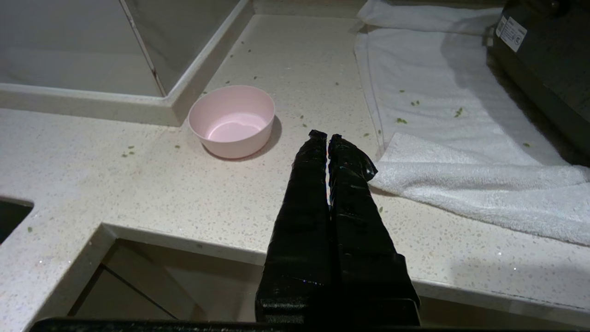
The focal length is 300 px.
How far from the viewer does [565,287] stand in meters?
0.282

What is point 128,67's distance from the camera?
1.337 ft

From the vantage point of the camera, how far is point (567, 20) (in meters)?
0.339

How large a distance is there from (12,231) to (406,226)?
1.545ft

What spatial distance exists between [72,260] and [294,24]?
604 mm

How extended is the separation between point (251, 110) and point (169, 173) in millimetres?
150

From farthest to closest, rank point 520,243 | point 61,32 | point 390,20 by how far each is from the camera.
point 390,20
point 61,32
point 520,243

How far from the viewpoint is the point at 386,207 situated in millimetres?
346

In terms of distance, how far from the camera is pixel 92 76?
434mm

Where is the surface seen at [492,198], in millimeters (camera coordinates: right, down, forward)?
(222, 36, 334)

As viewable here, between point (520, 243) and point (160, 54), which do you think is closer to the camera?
point (520, 243)

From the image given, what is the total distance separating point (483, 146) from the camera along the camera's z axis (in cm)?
39.6

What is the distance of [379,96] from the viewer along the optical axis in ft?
1.600

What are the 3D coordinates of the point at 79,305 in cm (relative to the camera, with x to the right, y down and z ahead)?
(-25.3, 16.5, 34.7)

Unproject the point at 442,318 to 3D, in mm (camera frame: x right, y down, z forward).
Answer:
(178, 184, 357)

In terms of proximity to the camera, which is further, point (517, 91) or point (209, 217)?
point (517, 91)

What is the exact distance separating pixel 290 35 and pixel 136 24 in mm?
352

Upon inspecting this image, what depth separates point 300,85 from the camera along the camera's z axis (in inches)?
20.54

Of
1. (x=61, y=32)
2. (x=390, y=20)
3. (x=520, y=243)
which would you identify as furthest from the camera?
(x=390, y=20)

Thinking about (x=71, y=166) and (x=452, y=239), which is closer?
(x=452, y=239)

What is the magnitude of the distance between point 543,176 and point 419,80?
242 millimetres

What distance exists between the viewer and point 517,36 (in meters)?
0.415

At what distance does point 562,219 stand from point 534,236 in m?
0.034
